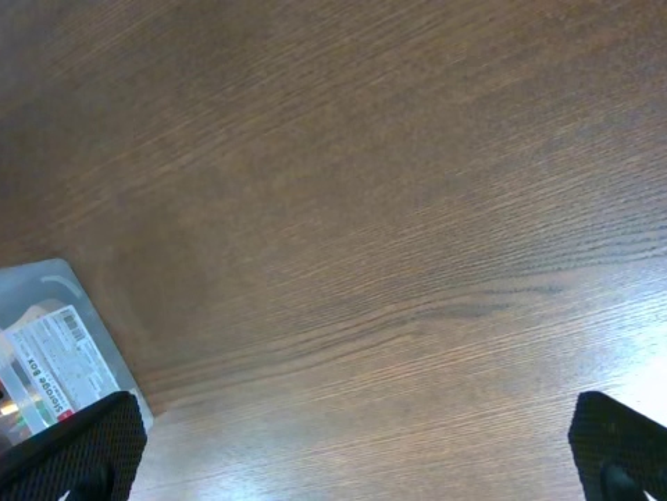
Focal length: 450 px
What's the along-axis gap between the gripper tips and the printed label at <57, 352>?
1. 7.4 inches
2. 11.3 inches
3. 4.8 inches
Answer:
1.
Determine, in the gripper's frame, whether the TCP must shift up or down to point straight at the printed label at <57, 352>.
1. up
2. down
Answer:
2.
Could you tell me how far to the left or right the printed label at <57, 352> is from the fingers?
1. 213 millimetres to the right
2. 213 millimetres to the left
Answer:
2.
